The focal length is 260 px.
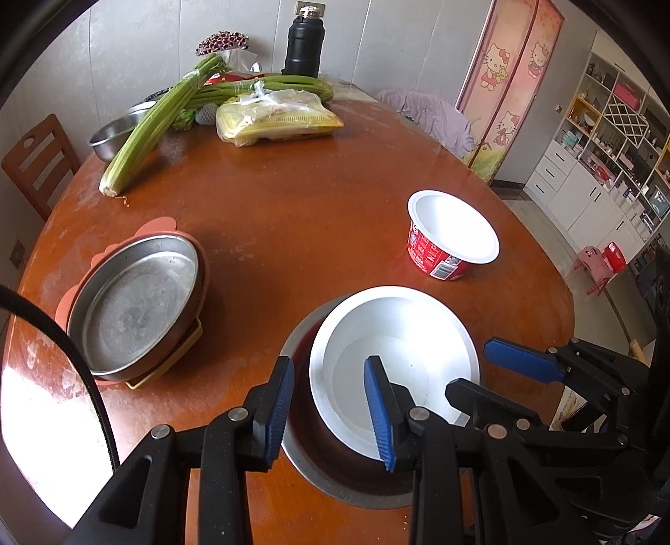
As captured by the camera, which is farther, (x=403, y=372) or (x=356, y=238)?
(x=356, y=238)

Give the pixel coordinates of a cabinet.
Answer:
[609, 159]

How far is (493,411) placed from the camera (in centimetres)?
9.6

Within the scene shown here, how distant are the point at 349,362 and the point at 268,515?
4.91 inches

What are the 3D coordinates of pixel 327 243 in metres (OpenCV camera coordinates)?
(-0.008, -0.030, 0.273)

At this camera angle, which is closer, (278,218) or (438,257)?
(438,257)

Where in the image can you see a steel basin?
[115,135]

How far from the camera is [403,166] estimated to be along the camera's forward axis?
0.420 m

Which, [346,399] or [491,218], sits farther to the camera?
[491,218]

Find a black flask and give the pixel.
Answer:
[304,43]

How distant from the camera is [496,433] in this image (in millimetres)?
59

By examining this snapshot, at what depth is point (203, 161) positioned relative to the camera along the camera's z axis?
350mm

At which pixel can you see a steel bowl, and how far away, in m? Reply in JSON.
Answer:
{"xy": [308, 460], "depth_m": 0.113}

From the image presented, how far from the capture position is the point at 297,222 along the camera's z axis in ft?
0.939

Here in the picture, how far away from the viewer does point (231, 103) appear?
0.399 m

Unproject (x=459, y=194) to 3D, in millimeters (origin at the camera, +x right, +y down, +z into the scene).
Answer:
(211, -137, 401)

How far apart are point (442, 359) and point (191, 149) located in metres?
0.475

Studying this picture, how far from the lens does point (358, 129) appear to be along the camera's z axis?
0.504 meters

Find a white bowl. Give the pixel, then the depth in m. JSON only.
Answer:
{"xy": [398, 361], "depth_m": 0.176}

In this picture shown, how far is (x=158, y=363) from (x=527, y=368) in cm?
24.1

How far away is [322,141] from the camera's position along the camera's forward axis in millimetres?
434

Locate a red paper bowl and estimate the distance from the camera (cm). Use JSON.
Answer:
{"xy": [452, 234], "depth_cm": 29.8}

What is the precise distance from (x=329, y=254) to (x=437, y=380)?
0.157m
